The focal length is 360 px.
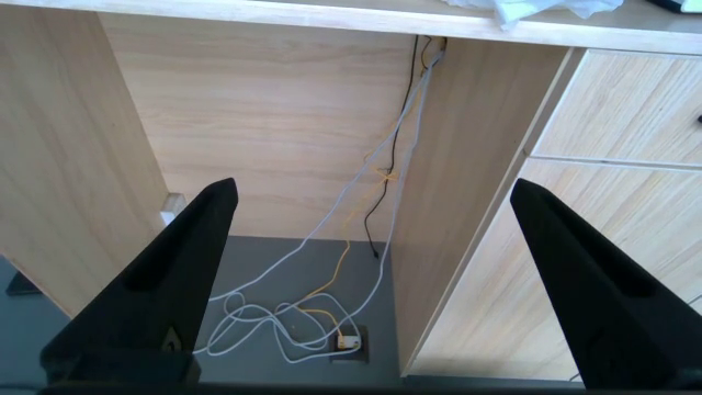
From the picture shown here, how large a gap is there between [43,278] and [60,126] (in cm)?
28.8

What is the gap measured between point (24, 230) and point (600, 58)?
87.2cm

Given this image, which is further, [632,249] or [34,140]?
[34,140]

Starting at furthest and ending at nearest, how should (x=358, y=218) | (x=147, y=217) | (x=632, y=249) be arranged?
(x=358, y=218), (x=147, y=217), (x=632, y=249)

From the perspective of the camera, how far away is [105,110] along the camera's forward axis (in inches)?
32.85

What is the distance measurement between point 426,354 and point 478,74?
606mm

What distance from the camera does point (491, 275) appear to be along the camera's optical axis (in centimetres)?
59.2

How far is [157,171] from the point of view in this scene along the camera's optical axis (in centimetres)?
107.7

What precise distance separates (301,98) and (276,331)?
0.671m

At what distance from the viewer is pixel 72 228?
761mm

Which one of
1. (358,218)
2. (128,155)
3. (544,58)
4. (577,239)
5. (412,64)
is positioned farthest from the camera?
(358,218)

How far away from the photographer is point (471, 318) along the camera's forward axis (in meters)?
0.706

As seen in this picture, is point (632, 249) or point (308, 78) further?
point (308, 78)

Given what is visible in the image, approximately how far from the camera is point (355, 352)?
1.077 meters

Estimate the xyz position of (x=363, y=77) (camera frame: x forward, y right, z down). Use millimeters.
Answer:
(872, 27, -297)

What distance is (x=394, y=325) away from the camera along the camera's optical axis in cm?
113.2

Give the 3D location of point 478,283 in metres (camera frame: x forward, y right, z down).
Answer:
(0.611, 0.207, 0.129)

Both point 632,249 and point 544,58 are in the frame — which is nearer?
point 544,58

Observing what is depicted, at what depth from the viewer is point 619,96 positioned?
35.5 cm

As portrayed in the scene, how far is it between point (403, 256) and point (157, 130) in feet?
2.487

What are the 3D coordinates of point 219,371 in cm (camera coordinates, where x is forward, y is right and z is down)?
(103.6, -36.7, 46.2)

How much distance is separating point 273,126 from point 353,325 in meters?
0.620

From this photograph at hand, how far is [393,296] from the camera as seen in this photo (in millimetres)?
1187
